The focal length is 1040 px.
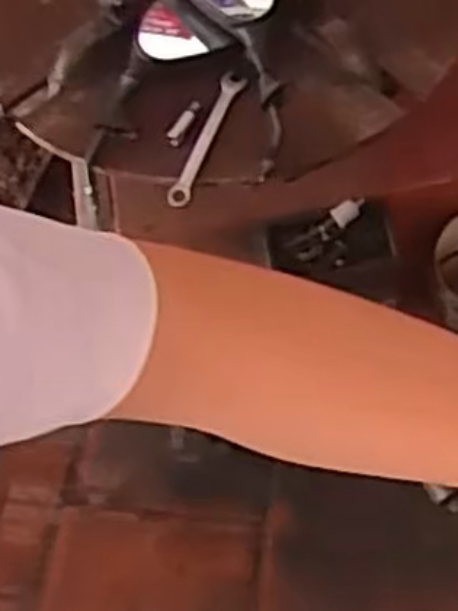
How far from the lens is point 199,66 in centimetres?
97.3

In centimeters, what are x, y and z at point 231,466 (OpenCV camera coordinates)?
(0.6, 23.5, 156.5)

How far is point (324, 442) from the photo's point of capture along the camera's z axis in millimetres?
473

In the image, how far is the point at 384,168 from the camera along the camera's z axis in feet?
3.84

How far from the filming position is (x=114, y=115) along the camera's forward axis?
37.87 inches

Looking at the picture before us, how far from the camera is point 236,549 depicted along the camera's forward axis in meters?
1.53

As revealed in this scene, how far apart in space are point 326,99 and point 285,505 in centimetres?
75.7

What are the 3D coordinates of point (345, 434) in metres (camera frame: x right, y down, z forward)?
(0.052, 0.057, 0.468)

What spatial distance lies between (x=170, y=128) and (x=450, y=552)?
2.798 ft

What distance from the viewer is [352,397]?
0.46 metres

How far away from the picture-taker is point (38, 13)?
1045mm

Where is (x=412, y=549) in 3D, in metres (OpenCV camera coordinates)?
(0.267, 0.350, 1.531)

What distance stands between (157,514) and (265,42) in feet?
2.75

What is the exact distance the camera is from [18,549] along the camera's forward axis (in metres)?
1.60

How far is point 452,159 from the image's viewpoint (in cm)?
116.5
